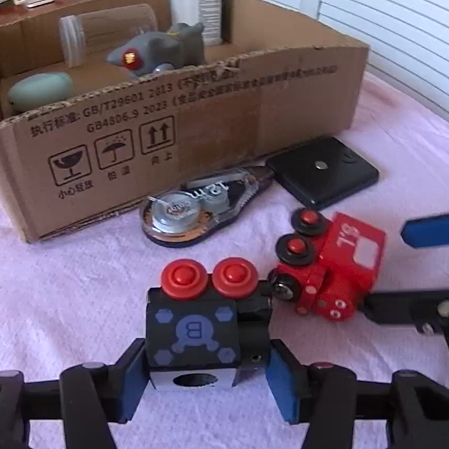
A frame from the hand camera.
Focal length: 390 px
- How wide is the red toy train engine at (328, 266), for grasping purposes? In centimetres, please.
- 4.6cm wide.
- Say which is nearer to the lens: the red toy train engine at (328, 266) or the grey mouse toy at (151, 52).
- The red toy train engine is nearer.
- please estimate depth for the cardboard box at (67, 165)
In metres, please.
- 0.179m or so.
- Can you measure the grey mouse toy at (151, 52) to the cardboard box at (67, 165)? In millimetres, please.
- It comes to 125mm.
